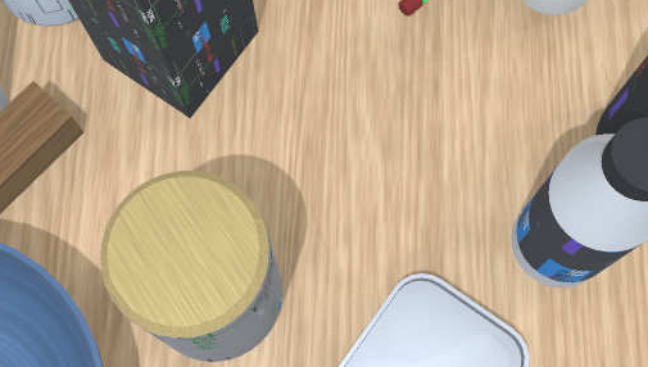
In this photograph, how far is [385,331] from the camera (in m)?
0.47

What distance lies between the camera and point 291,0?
52.8 centimetres

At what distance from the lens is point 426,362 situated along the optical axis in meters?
0.46

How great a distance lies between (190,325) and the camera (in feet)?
1.19

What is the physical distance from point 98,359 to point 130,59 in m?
0.17

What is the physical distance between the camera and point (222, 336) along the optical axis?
0.39 meters

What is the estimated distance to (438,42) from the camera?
0.52 m

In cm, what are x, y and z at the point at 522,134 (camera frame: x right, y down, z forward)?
(11.2, -2.8, 50.1)

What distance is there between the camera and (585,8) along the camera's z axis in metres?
0.52

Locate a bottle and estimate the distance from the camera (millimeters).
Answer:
(602, 202), 364 millimeters

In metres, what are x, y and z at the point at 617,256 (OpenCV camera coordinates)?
(0.131, 0.032, 0.403)

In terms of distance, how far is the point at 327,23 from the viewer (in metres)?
0.52
